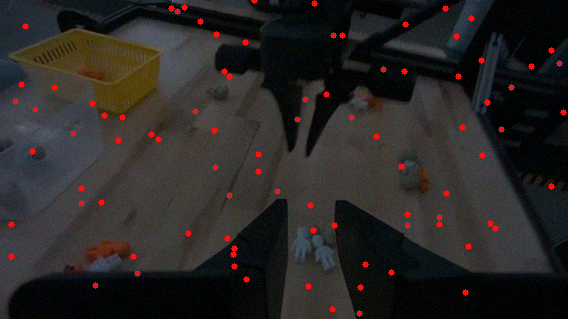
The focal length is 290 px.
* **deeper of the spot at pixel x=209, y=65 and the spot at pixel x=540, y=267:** The spot at pixel x=209, y=65.
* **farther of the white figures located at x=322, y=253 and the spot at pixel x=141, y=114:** The spot at pixel x=141, y=114.
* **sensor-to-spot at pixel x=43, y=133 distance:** 9.9 inches.
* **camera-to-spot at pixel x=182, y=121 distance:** 15.9 inches.
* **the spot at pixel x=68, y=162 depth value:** 11.5 inches.
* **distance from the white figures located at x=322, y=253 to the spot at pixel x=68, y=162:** 10.7 inches.
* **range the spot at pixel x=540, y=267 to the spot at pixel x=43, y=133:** 20.2 inches.
